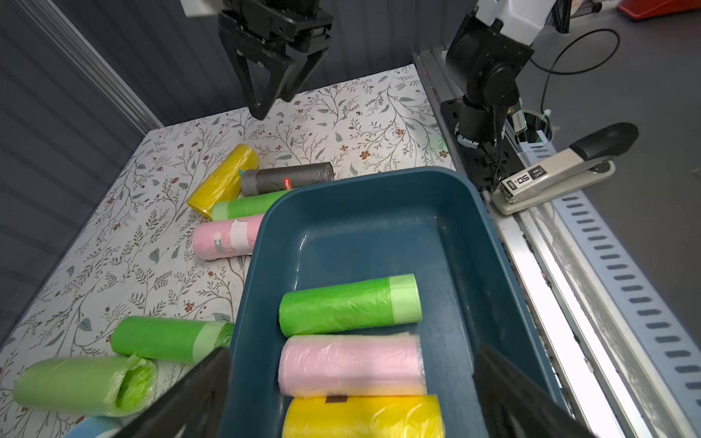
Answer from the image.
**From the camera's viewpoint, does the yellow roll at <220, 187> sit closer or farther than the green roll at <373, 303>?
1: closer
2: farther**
2

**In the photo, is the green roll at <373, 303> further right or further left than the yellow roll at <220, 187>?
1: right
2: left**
1

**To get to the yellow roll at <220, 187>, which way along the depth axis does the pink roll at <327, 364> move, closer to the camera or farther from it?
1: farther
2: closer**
1

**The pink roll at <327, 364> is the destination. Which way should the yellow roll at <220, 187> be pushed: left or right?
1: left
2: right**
2

